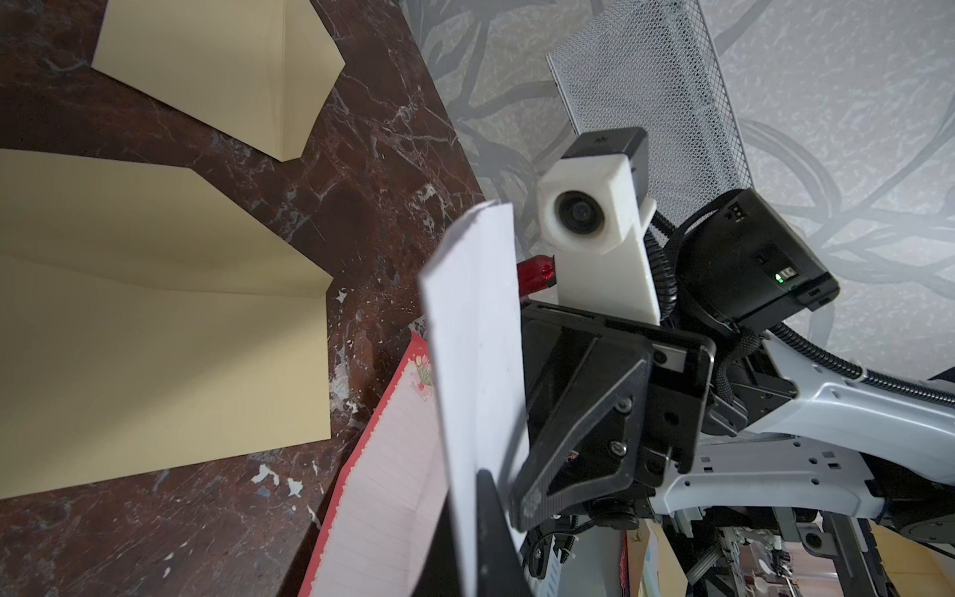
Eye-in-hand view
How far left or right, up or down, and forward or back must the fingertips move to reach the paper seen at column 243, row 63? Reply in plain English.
0.198 metres left, 0.125 metres up and 0.277 metres forward.
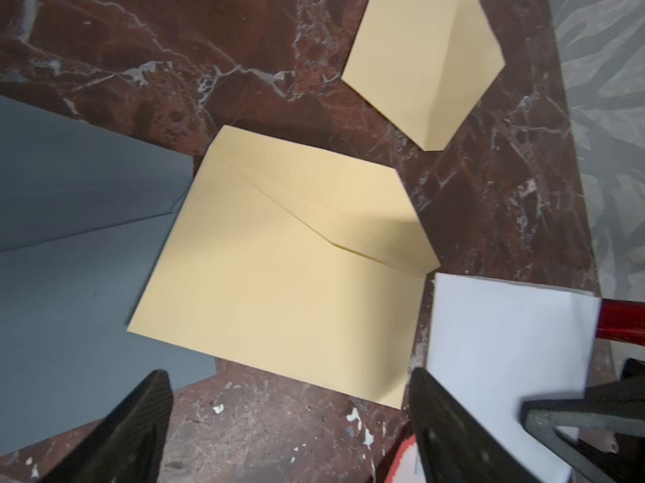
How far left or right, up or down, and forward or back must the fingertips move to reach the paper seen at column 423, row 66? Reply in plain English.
0.136 metres right, 0.079 metres up and 0.276 metres forward.
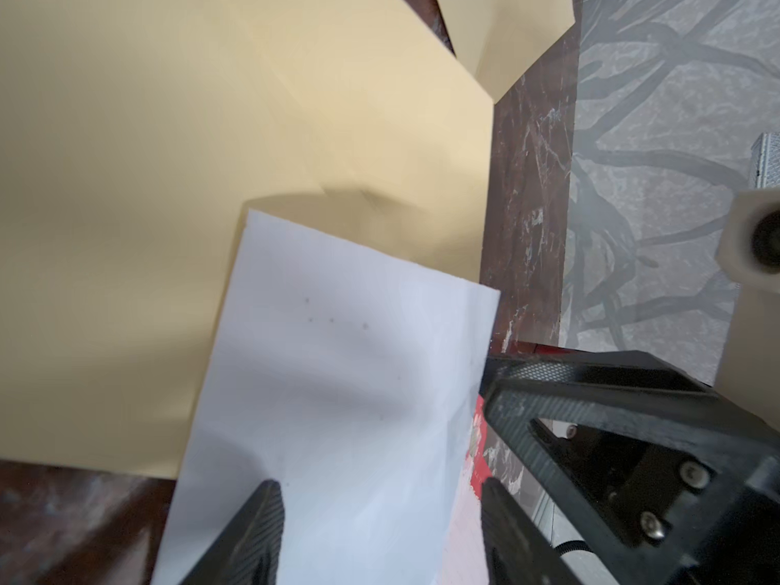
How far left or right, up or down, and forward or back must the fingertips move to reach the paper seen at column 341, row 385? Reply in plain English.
0.014 metres left, 0.011 metres up and 0.029 metres forward.
